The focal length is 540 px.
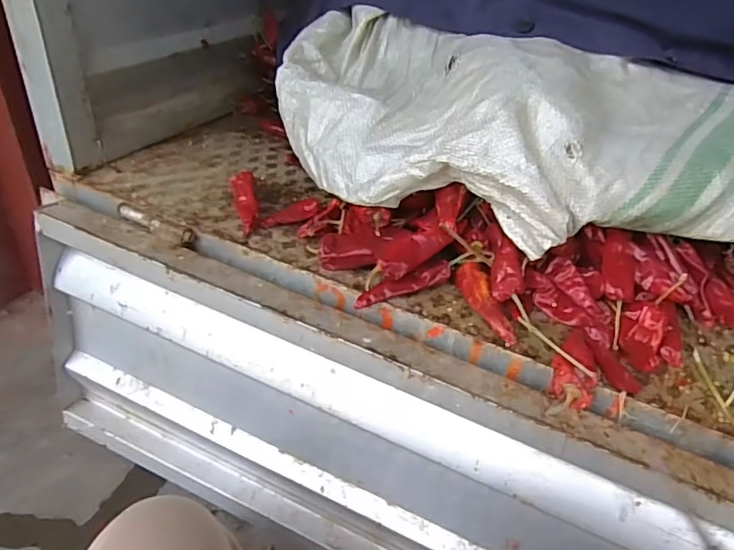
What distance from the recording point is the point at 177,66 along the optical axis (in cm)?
73.5

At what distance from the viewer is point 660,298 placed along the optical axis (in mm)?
459

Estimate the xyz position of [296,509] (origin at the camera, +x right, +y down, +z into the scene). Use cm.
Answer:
(-7.6, 25.8, 60.2)

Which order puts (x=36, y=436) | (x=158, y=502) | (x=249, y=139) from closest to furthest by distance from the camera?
(x=158, y=502), (x=249, y=139), (x=36, y=436)

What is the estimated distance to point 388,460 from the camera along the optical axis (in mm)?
502

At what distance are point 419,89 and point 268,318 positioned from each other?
282 millimetres

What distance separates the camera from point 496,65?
46.7cm

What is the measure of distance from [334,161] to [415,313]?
0.555 feet

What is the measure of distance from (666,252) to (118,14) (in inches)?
24.58

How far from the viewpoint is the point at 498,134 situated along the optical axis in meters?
0.426

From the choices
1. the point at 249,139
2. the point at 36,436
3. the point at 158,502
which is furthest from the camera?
the point at 36,436

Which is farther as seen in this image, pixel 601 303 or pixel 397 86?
pixel 397 86

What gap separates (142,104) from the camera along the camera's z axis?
0.709 metres

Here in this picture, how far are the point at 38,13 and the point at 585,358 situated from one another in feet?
1.868

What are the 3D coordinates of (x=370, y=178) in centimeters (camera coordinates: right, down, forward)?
(0.4, -8.9, 49.7)

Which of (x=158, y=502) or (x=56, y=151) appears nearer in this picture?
(x=158, y=502)

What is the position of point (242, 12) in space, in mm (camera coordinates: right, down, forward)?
(-176, -377, 790)

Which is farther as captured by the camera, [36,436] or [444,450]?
[36,436]

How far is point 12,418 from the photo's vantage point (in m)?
0.999

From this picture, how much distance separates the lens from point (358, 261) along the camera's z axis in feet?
1.622

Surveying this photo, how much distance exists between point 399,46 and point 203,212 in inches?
11.09

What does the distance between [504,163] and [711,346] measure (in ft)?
0.861

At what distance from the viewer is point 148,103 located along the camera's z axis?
718 mm
